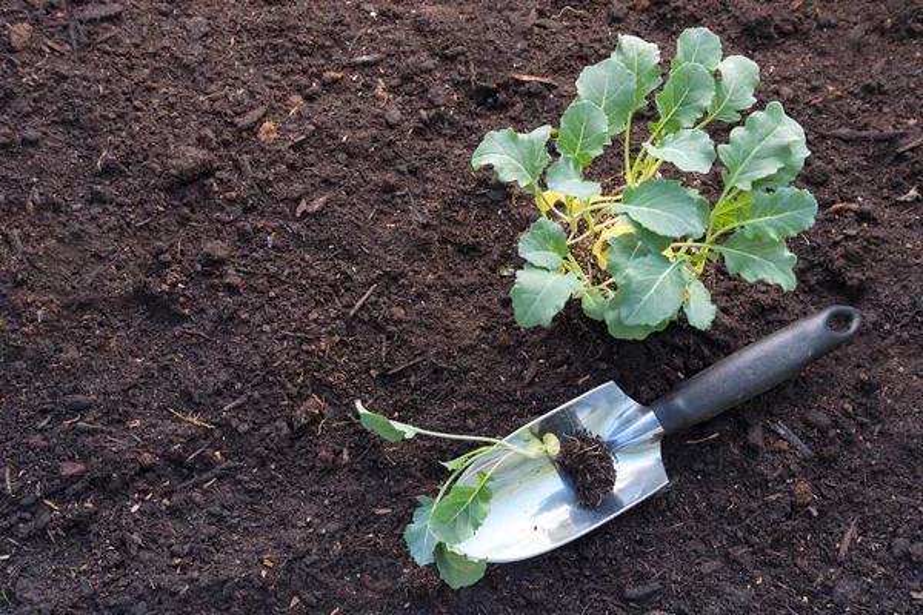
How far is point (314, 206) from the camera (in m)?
1.11
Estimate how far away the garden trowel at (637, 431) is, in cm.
105.6
